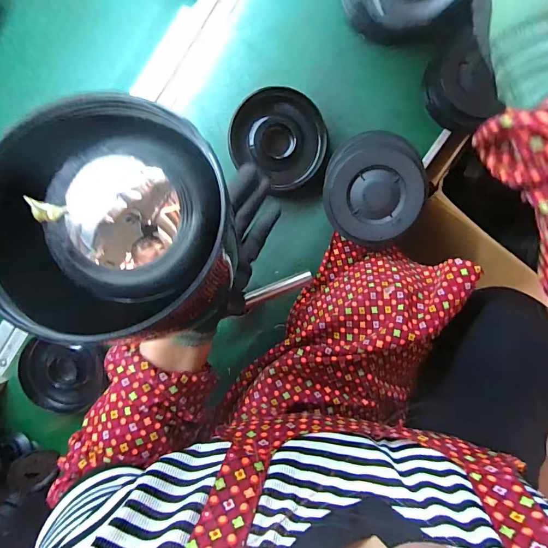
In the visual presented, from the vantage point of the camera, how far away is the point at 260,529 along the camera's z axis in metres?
0.240

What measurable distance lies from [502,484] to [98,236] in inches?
12.44

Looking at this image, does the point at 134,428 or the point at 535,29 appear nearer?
the point at 535,29

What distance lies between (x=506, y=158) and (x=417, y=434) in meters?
0.250

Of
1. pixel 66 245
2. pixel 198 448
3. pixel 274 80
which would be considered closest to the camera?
pixel 66 245

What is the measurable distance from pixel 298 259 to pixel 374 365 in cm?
18.5

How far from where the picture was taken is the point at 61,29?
0.494 metres

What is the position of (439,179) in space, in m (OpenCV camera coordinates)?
(0.241, -0.137, 0.536)

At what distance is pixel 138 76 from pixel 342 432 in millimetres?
509

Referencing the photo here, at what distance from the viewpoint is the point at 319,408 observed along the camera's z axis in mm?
435

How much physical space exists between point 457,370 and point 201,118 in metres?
0.466

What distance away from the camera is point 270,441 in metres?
0.308

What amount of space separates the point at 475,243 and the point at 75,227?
56.4 cm

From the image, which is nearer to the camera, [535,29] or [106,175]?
[106,175]

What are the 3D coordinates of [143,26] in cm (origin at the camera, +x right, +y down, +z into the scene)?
(-17.7, -33.6, 49.9)

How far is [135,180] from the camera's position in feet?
0.707

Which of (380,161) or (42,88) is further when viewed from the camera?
(42,88)

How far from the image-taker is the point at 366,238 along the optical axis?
1.496 ft

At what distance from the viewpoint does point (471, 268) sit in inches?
16.08

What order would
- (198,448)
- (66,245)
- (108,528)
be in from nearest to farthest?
1. (66,245)
2. (108,528)
3. (198,448)

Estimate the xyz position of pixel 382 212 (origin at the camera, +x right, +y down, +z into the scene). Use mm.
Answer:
(133, -75, 448)

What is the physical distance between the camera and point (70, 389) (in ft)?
1.725

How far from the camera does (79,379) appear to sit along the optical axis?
531mm
